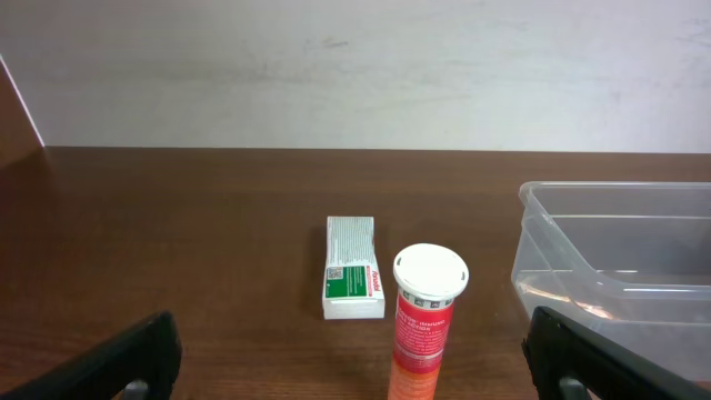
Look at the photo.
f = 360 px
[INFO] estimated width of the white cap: 0.034 m.
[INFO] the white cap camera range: 0.162 m.
